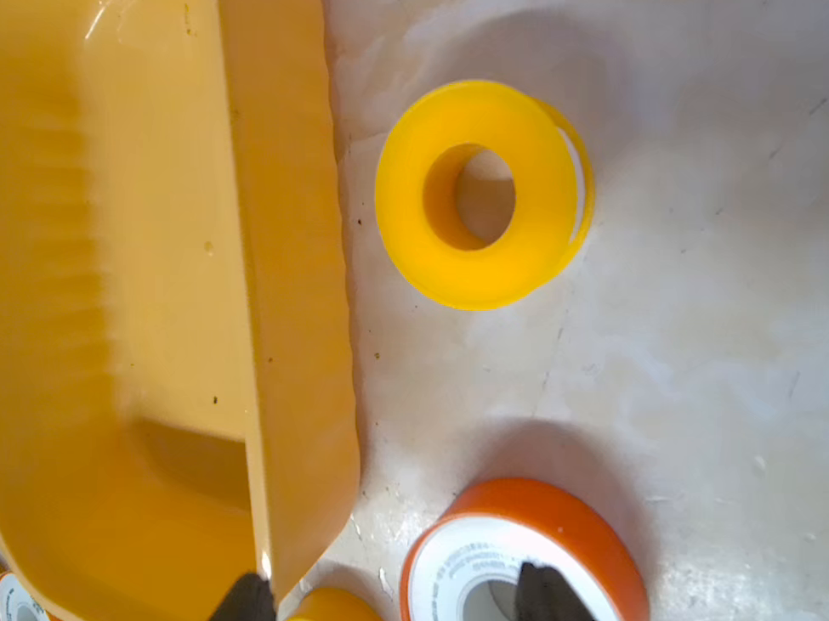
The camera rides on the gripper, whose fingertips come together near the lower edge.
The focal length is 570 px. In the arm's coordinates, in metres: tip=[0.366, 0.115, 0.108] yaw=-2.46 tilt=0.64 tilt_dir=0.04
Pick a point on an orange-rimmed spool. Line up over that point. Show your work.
Orange-rimmed spool: at (508, 523)
Where the gripper would land: (563, 429)
Gap right in the image ≈ -0.008 m
Gap up in the image ≈ -0.021 m
Image right, in the arm's axes = (cos(yaw), sin(yaw)) = (cos(-2.46), sin(-2.46)) = (-0.777, -0.630)
Image up, in the arm's axes = (-sin(yaw), cos(yaw)) = (0.630, -0.777)
Move = gap right * image right + gap up * image up = -0.008 * (-0.777, -0.630) + (-0.021) * (0.630, -0.777) = (-0.007, 0.021) m
Goal = tip + move = (0.366, 0.115) + (-0.007, 0.021) = (0.359, 0.136) m
Distance to move = sqrt((-0.007)^2 + 0.021^2) = 0.022 m
Already lined up (within 0.02 m)? 0.022 >= 0.02, so no
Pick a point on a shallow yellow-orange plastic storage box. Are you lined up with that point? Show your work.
Shallow yellow-orange plastic storage box: at (122, 77)
Where the gripper would land: (563, 429)
Gap right in the image ≈ -0.199 m
Gap up in the image ≈ 0.119 m
Image right, in the arm's axes = (cos(yaw), sin(yaw)) = (cos(-2.46), sin(-2.46)) = (-0.777, -0.630)
Image up, in the arm's axes = (-sin(yaw), cos(yaw)) = (0.630, -0.777)
Move = gap right * image right + gap up * image up = -0.199 * (-0.777, -0.630) + 0.119 * (0.630, -0.777) = (0.230, 0.033) m
Goal = tip + move = (0.366, 0.115) + (0.230, 0.033) = (0.596, 0.148) m
Distance to move = sqrt(0.230^2 + 0.033^2) = 0.232 m
Lined up (within 0.02 m)? 0.232 >= 0.02, so no
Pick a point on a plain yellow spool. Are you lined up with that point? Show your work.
Plain yellow spool: at (474, 116)
Where the gripper would land: (563, 429)
Gap right in the image ≈ -0.018 m
Gap up in the image ≈ 0.086 m
Image right, in the arm's axes = (cos(yaw), sin(yaw)) = (cos(-2.46), sin(-2.46)) = (-0.777, -0.630)
Image up, in the arm's axes = (-sin(yaw), cos(yaw)) = (0.630, -0.777)
Move = gap right * image right + gap up * image up = -0.018 * (-0.777, -0.630) + 0.086 * (0.630, -0.777) = (0.068, -0.055) m
Goal = tip + move = (0.366, 0.115) + (0.068, -0.055) = (0.434, 0.060) m
Distance to move = sqrt(0.068^2 + (-0.055)^2) = 0.087 m
Lined up (within 0.02 m)? 0.087 >= 0.02, so no
